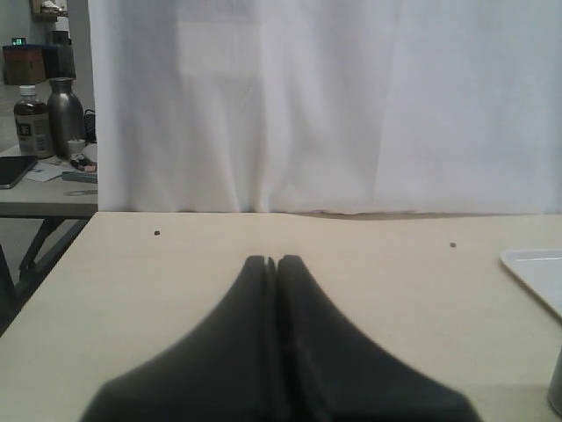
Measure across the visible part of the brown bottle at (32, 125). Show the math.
True span ≈ 16.0 cm
Opposite edges: (27, 86), (37, 156)
Span in pixels = sqrt((37 - 27)^2 + (156 - 86)^2) = 71 px
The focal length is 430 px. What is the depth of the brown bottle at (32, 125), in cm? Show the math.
Depth = focal length * true span / span in pixels = 430 * 16.0 / 71 = 96.9 cm
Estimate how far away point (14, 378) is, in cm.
38.3
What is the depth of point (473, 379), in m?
0.398
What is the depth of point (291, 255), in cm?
59.4
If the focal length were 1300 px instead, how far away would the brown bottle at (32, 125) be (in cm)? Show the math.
Depth = focal length * true span / span in pixels = 1300 * 16.0 / 71 = 293.0 cm
